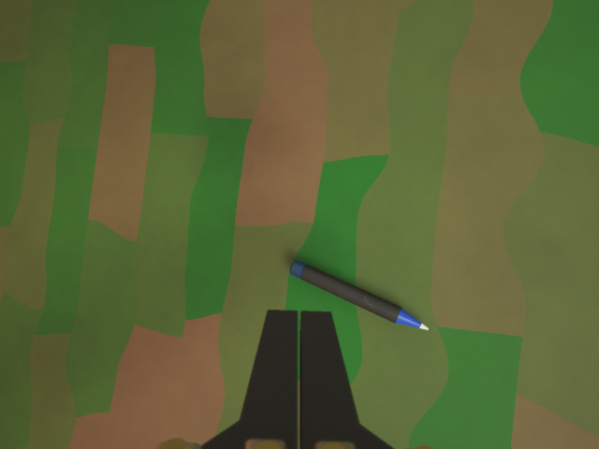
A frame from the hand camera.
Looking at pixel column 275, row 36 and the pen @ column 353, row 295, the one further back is pixel column 275, row 36.
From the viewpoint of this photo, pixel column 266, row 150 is 0.270 meters away.
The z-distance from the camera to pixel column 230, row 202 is 0.275 meters.
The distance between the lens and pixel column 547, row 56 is 0.224 meters.
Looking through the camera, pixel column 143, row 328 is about 0.288 meters away.
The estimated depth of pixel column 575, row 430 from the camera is 0.207 meters.
